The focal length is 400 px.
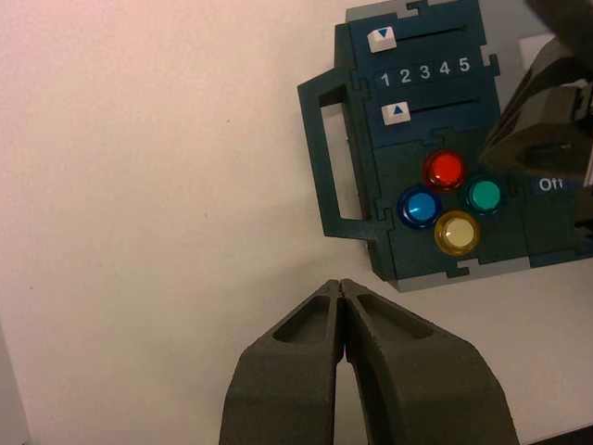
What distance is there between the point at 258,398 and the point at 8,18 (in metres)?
0.51

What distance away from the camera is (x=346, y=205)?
1.251 ft

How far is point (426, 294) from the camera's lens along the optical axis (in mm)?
376

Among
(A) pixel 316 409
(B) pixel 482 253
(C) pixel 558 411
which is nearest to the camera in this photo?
(A) pixel 316 409

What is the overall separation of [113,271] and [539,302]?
0.41 metres

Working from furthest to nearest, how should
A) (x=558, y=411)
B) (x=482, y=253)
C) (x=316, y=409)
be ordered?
(x=558, y=411)
(x=482, y=253)
(x=316, y=409)

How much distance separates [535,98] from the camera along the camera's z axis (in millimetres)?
171

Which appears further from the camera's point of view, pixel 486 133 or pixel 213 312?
pixel 213 312

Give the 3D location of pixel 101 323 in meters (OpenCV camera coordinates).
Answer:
(-0.192, 0.099, 0.402)

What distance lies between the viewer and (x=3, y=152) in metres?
0.41

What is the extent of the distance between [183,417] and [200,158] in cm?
25.4

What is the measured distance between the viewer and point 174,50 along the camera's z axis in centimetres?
40.3

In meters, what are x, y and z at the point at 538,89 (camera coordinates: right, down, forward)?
(0.114, -0.063, 0.183)

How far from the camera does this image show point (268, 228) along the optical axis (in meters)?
0.39

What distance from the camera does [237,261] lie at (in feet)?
1.29

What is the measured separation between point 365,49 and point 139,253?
0.28m

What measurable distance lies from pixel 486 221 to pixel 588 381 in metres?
0.22

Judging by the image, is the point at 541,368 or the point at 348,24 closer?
the point at 348,24

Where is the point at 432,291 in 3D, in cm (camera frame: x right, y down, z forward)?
(12.9, 6.6, 37.6)

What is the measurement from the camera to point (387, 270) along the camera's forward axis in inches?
11.63

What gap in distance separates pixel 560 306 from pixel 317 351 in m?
0.38

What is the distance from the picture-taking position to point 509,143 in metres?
0.19

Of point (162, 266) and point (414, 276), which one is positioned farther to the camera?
point (162, 266)
